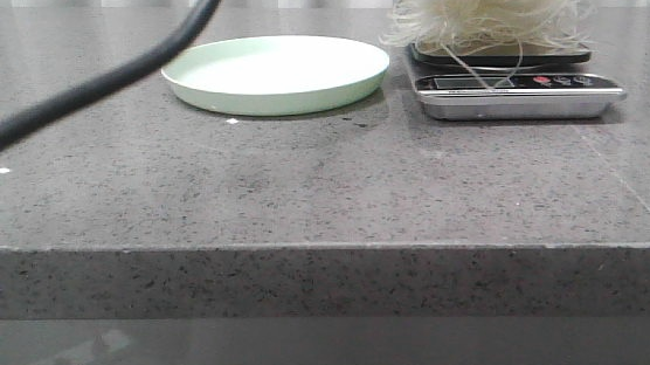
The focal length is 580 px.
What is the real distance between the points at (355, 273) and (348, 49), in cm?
31.9
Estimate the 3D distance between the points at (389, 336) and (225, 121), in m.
0.195
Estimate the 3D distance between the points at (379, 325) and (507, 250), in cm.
8.2
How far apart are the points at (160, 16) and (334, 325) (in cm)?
73.9
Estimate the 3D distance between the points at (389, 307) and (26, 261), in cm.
16.7
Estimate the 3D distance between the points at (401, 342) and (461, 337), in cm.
3.1
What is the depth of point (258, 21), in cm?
93.7
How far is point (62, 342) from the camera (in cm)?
29.9
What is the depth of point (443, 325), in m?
0.299
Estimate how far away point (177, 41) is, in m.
0.942
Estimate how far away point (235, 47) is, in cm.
54.1
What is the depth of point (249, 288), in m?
0.266
